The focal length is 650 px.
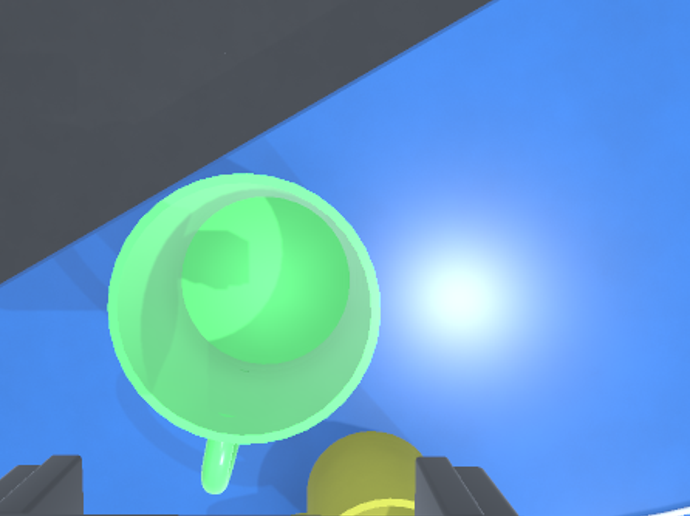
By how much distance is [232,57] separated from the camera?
0.950 meters

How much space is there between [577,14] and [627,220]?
100mm

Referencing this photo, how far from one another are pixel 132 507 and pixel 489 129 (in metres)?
0.262

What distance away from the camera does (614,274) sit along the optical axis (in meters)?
0.333

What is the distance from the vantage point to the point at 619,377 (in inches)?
13.22

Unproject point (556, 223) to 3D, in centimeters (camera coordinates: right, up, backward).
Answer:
(10.2, 1.6, -33.0)

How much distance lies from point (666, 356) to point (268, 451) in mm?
204

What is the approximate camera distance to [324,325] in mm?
322

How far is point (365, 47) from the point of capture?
3.150 ft

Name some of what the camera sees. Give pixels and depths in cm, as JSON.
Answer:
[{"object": "mug", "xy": [243, 312], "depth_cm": 31.9}]

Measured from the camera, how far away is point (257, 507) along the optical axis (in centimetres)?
32.9

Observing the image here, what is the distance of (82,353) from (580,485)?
26.2 cm

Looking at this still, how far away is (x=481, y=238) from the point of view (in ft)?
1.077

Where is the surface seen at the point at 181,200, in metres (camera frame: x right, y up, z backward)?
(-0.053, 0.019, -0.210)

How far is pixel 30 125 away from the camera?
3.078ft
